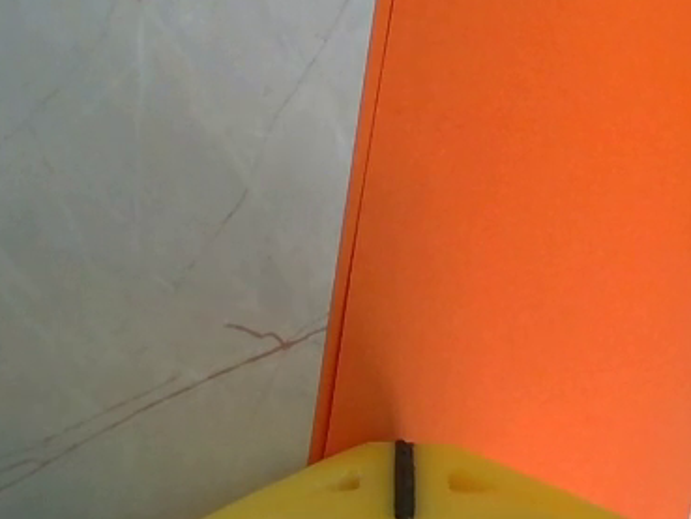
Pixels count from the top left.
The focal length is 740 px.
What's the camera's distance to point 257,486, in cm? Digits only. 8.4
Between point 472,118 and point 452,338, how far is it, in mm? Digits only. 29
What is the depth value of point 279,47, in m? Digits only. 0.071
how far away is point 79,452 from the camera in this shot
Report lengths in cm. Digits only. 7.0
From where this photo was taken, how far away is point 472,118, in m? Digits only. 0.089
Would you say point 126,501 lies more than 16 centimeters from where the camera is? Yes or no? No
